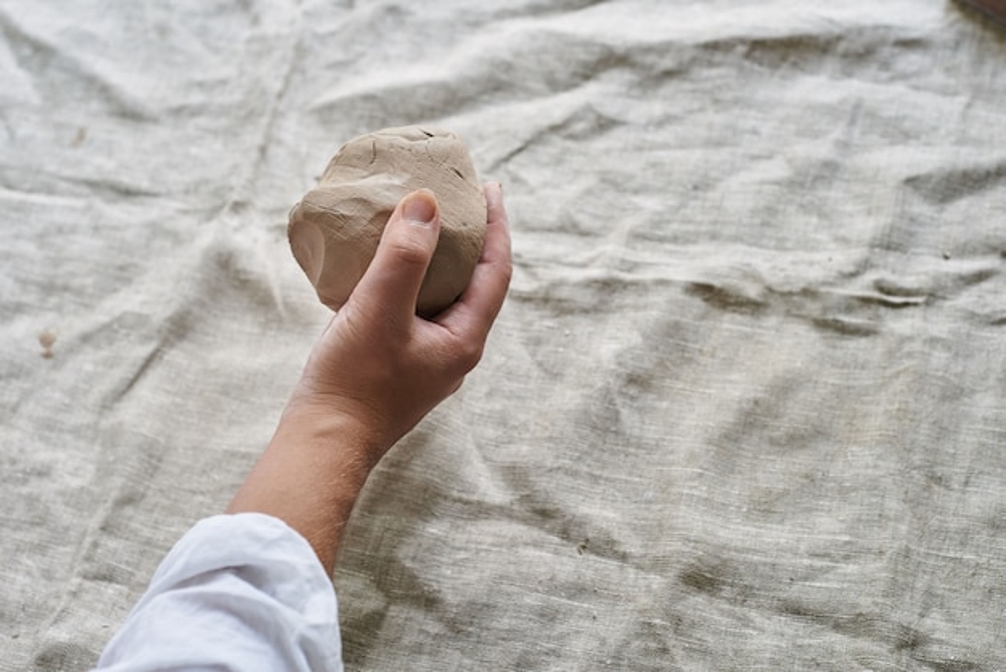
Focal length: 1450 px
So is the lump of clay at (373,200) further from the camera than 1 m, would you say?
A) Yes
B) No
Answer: B) No
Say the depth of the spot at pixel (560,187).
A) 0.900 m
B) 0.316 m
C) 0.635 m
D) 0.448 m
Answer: A) 0.900 m
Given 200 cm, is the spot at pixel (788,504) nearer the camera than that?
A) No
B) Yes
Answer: B) Yes
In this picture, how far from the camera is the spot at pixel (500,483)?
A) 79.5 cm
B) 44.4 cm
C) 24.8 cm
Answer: A) 79.5 cm
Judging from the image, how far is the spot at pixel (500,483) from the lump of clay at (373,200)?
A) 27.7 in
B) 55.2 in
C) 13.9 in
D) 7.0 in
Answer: D) 7.0 in
